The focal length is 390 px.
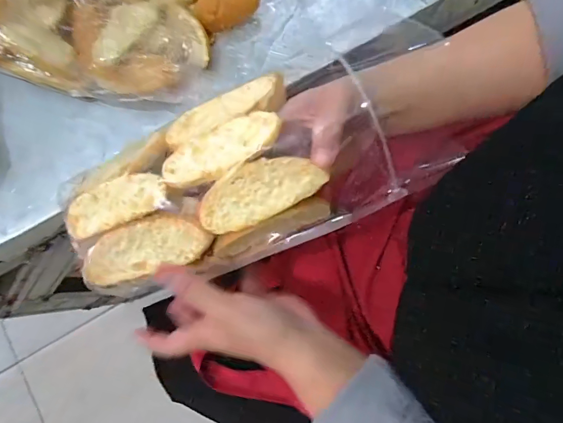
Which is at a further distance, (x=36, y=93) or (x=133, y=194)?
(x=36, y=93)

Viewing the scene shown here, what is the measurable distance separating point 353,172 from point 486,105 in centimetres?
11.6

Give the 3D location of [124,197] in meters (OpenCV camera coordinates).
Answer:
(-0.113, -0.010, 0.281)

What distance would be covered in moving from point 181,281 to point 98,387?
102.9 cm

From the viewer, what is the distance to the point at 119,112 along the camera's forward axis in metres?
0.386

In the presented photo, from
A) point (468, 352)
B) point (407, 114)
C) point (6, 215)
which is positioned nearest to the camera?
point (468, 352)

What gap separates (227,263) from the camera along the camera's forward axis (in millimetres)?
303

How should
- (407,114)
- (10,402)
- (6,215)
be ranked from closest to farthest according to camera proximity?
(407,114) < (6,215) < (10,402)

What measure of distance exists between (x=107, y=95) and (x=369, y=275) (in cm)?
30.8

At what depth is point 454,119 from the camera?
311 millimetres

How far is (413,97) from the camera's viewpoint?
0.315 m

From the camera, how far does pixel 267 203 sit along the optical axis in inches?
10.65

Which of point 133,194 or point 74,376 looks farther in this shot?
point 74,376

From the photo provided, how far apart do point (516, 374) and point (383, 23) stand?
337 mm

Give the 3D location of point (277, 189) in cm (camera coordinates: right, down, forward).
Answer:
(-0.3, -1.5, 26.8)

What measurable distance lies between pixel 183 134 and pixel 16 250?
0.806ft

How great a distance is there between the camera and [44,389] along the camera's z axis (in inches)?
40.14

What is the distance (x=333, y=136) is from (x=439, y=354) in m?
0.166

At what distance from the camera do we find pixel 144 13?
0.379 metres

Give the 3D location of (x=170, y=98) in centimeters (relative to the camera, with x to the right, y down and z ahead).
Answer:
(-10.9, -11.1, 38.4)

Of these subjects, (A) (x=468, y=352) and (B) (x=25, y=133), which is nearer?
(A) (x=468, y=352)

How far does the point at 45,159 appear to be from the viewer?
0.384 m

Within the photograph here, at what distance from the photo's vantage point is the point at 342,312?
37.3 cm
